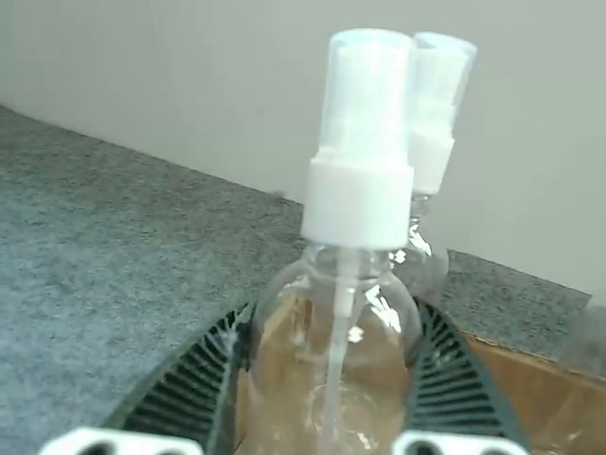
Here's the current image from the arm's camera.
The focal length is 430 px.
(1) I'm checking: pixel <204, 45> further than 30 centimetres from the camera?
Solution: yes
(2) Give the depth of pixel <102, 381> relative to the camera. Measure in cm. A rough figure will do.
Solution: It's 18 centimetres away.
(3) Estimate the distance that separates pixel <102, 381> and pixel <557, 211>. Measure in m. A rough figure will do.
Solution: ~0.29 metres
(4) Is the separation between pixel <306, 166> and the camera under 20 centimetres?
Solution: no
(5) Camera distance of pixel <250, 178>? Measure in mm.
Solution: Roughly 396 millimetres from the viewpoint.
